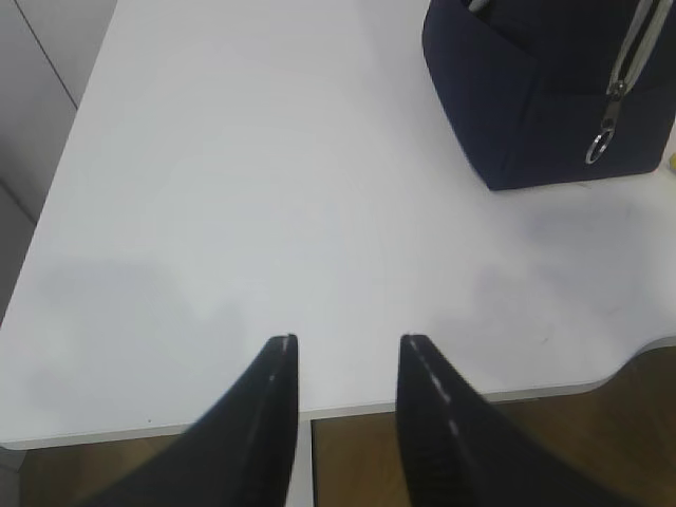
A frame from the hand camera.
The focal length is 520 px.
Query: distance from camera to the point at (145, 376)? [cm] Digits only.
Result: 35.2
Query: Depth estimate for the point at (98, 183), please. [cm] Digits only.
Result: 46.8
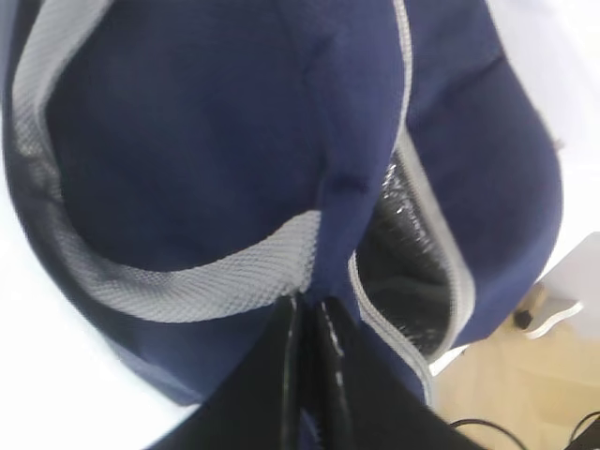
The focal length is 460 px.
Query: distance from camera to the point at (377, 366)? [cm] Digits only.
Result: 8.4
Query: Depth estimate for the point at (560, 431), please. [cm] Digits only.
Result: 147.6
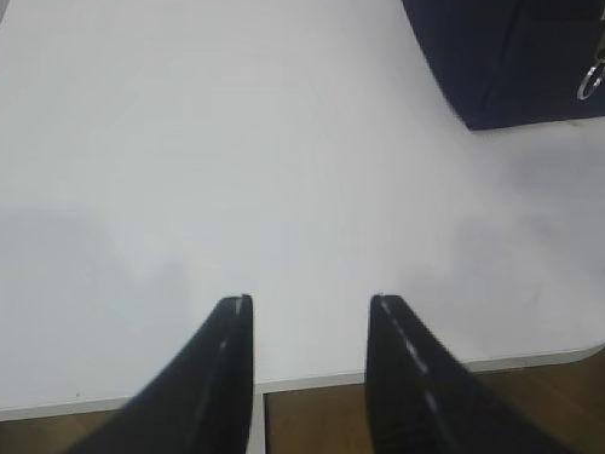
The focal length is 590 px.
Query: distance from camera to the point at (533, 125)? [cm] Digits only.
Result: 42.5
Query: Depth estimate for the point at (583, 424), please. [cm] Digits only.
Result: 106.3
